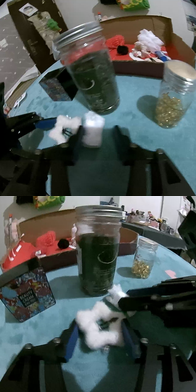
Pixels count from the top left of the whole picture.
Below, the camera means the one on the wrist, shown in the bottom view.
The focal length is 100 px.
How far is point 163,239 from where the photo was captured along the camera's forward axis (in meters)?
0.82

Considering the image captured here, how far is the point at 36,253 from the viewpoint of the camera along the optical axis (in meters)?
0.20

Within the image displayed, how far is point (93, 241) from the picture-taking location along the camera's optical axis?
3.87 inches

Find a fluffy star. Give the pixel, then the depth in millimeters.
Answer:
[99,330], 106 millimeters

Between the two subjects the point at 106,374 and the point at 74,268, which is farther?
the point at 74,268

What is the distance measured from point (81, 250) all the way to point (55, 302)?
85 millimetres

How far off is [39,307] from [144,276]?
200mm

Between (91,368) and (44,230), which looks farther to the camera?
(44,230)

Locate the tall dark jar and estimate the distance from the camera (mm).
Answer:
[98, 256], 111 mm

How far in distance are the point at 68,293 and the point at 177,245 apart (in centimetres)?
165.3

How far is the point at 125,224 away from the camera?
2.659 feet

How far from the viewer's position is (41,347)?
6.6cm

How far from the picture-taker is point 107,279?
5.48 inches

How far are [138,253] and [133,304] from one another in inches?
4.65

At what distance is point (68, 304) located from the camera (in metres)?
0.14

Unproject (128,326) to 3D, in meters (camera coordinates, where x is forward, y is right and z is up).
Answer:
(0.100, 0.032, -0.034)

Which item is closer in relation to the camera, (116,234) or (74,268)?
(116,234)

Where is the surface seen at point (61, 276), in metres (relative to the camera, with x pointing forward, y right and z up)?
(0.193, -0.073, 0.036)

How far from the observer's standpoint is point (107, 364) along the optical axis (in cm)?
8.8
